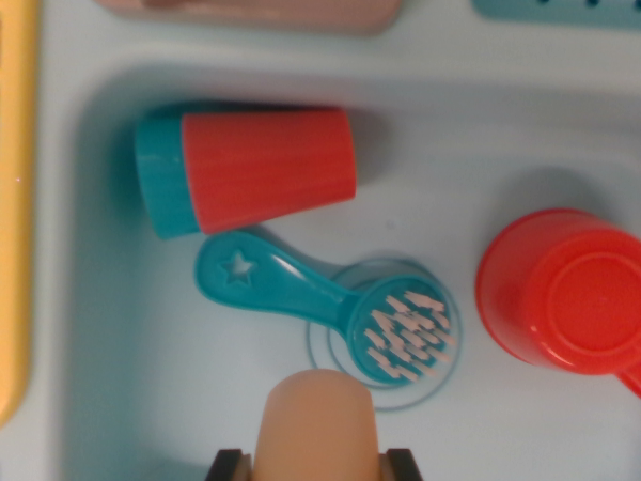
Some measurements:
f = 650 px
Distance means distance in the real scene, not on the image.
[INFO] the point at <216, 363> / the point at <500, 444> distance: 113 mm
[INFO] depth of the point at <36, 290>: 186 mm
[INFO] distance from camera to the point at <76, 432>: 203 mm
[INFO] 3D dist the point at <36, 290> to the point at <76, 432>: 49 mm
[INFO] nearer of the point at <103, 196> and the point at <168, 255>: the point at <103, 196>
